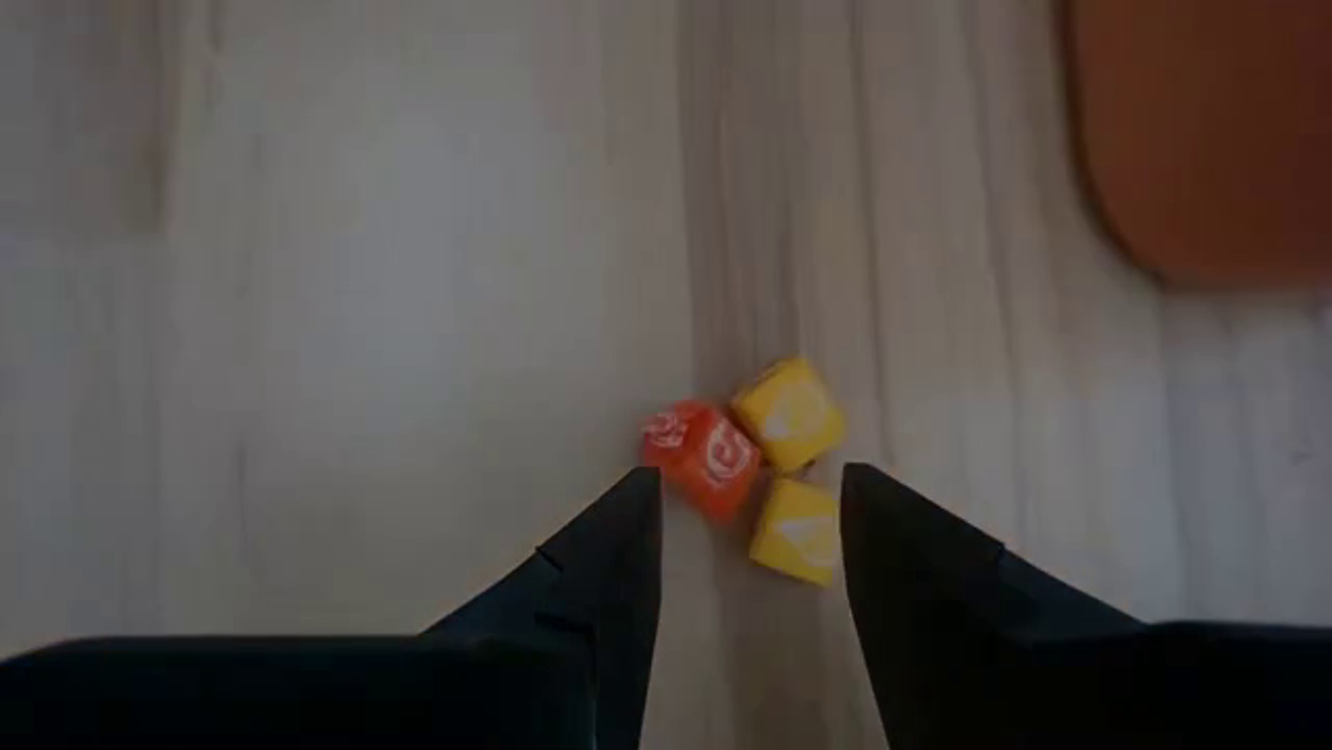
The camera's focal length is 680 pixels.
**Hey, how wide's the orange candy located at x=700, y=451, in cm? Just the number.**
2

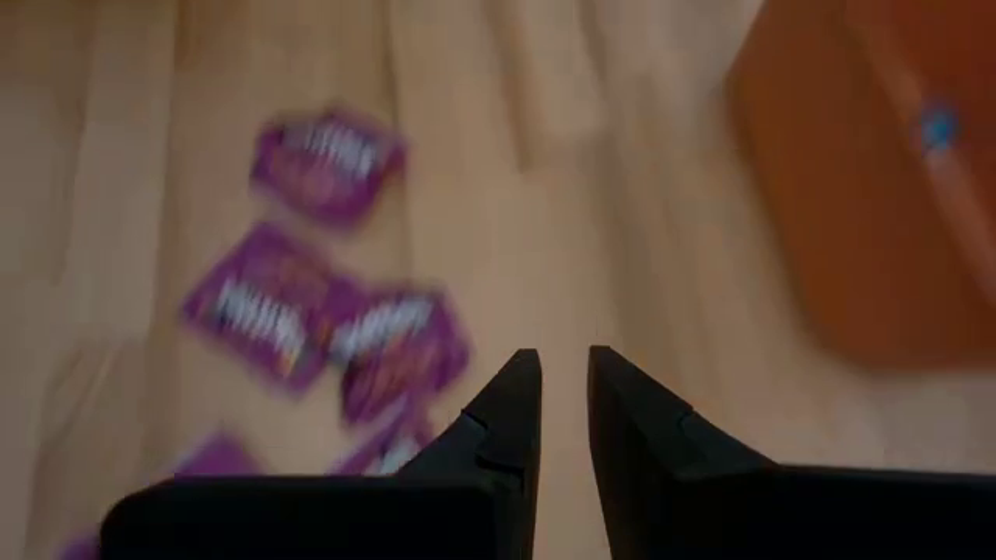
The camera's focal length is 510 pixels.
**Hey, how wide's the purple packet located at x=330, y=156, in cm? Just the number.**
8

